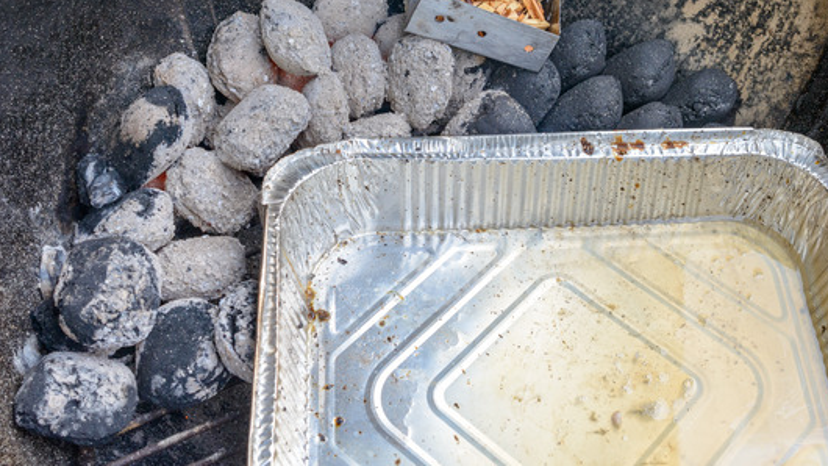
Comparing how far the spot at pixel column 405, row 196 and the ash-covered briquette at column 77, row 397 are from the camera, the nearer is the ash-covered briquette at column 77, row 397.
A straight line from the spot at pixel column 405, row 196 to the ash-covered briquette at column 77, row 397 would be 8.1 inches long.
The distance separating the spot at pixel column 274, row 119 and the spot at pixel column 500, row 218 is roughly 5.7 inches.
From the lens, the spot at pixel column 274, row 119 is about 25.4 inches away.
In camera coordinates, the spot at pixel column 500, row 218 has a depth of 26.9 inches.
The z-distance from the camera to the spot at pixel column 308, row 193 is 25.2 inches.
